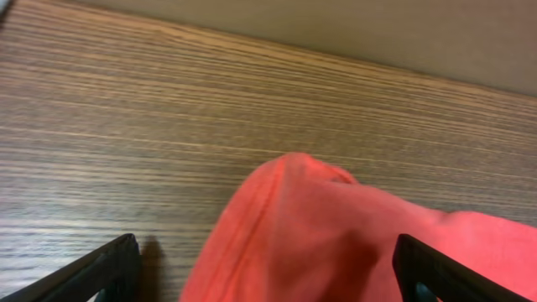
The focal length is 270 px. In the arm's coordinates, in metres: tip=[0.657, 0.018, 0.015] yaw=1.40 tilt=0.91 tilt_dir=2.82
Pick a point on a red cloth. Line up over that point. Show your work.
Red cloth: pixel (300, 243)
Where the gripper would land: (256, 252)
Error right in the picture ≈ 0.020 m
Error up in the picture ≈ 0.004 m
Picture right, in the arm's axes = (cos(yaw), sin(yaw)) = (cos(1.40), sin(1.40)) = (0.170, 0.985)
Picture up, in the arm's axes = (-sin(yaw), cos(yaw)) = (-0.985, 0.170)
Move = error right * picture right + error up * picture up = 0.020 * (0.170, 0.985) + 0.004 * (-0.985, 0.170) = (-0.001, 0.020) m
New position = tip + move = (0.657, 0.018) + (-0.001, 0.020) = (0.656, 0.038) m
Distance to move = sqrt((-0.001)^2 + 0.020^2) = 0.02002 m
Lined up to begin with (within 0.02 m)? 0.02002 >= 0.02, so no
